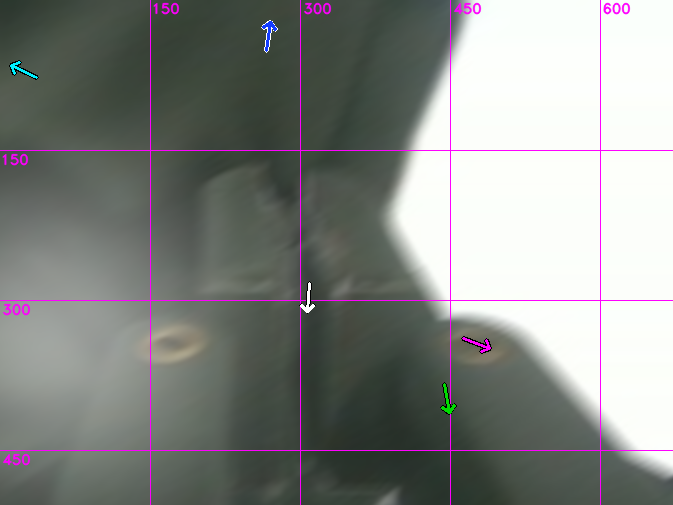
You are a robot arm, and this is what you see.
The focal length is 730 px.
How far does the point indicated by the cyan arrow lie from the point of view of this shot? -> About 0.152 metres
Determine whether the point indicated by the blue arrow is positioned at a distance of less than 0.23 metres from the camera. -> Yes
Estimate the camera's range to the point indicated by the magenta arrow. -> About 0.078 metres
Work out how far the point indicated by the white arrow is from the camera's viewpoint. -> About 0.087 metres
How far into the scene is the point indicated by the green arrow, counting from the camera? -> About 0.069 metres
